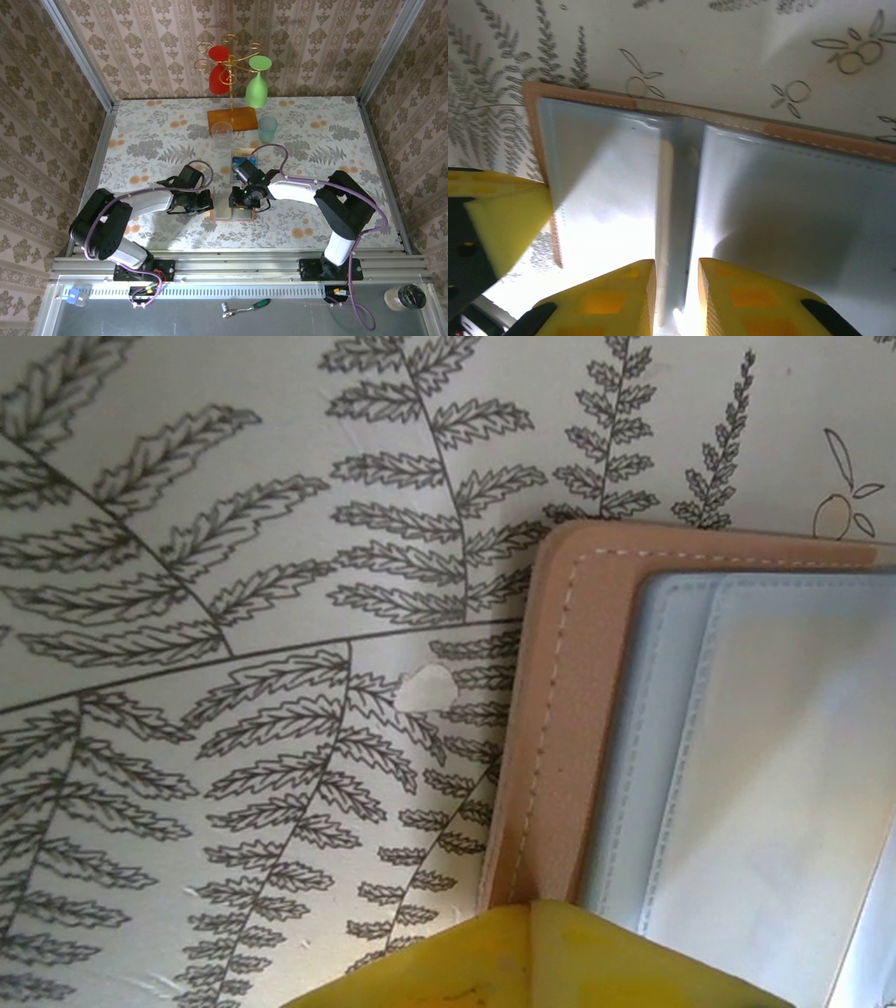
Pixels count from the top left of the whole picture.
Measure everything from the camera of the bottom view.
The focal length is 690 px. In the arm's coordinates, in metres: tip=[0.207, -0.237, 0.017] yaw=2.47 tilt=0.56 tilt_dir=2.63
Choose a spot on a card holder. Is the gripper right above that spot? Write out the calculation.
Card holder: at (558, 720)
Where the gripper would land: (519, 923)
Gap right in the image ≈ 0.005 m
Gap up in the image ≈ 0.031 m
Image right, in the arm's axes = (cos(yaw), sin(yaw)) = (cos(2.47), sin(2.47)) = (-0.783, 0.622)
Image up, in the arm's axes = (-sin(yaw), cos(yaw)) = (-0.622, -0.783)
Move = gap right × image right + gap up × image up = 0.005 × (-0.783, 0.622) + 0.031 × (-0.622, -0.783) = (-0.023, -0.021) m
Goal = tip + move = (0.207, -0.237) + (-0.023, -0.021) = (0.184, -0.258) m
Distance to move = √((-0.023)² + (-0.021)²) = 0.031 m
Lined up (within 0.02 m)? 0.031 ≥ 0.02, so no
